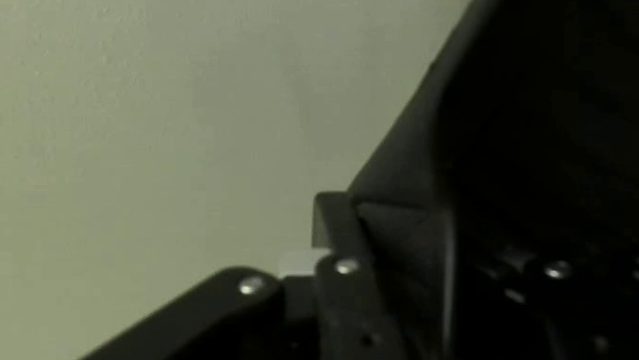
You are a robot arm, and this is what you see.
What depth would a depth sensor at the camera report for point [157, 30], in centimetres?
77.3 cm
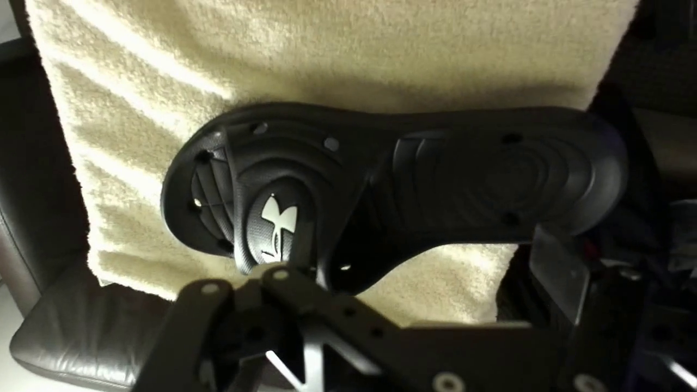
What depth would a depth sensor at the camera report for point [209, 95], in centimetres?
26.3 cm
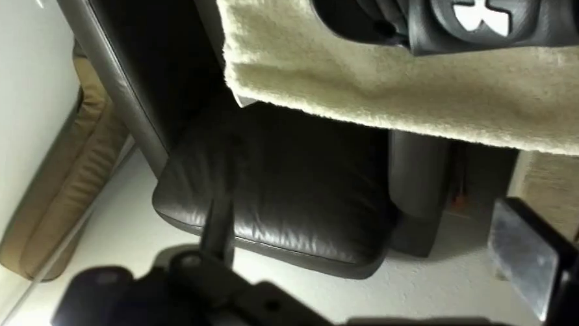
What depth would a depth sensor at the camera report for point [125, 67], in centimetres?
106.6 cm
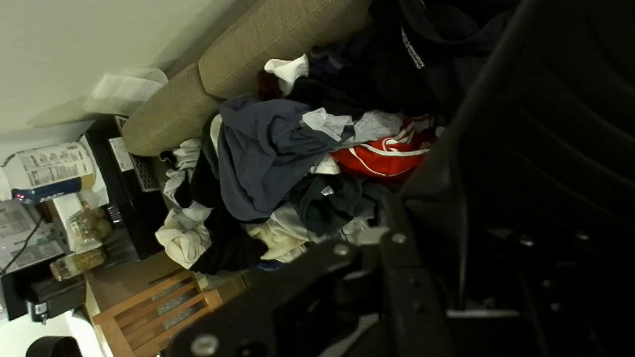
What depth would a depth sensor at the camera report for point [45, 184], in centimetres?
173.2 cm
